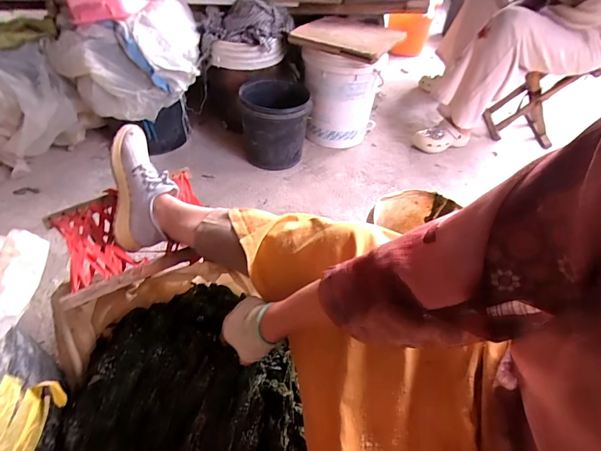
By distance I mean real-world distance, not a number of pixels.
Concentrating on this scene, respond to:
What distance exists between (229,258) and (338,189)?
69.7 cm

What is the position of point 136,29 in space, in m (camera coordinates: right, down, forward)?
(-0.493, -0.590, 1.037)

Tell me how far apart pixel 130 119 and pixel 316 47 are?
73.9cm

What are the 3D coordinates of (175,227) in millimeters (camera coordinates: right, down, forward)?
(-231, 3, 635)

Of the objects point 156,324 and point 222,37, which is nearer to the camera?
point 156,324

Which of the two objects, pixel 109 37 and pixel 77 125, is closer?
pixel 109 37

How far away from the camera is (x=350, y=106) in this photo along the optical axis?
1339mm

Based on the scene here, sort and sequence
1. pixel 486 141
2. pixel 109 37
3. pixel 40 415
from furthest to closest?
1. pixel 486 141
2. pixel 109 37
3. pixel 40 415

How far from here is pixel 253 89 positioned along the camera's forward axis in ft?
4.269

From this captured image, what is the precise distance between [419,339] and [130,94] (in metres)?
1.108

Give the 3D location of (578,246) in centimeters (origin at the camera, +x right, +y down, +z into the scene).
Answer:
(17.0, 1.3, 21.1)

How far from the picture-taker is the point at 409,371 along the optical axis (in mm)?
429

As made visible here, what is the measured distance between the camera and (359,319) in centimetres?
36.5

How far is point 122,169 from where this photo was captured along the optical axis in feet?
2.227

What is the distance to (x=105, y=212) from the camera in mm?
721

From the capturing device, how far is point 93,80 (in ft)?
3.367

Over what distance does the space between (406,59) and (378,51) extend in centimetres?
140.9

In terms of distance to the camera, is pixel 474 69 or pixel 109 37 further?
pixel 474 69

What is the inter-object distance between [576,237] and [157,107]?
3.973ft

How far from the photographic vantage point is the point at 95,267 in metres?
0.613

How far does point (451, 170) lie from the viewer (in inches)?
53.60

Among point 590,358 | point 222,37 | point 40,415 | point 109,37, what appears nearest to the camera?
point 590,358

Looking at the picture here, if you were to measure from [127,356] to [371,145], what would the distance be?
3.959 feet
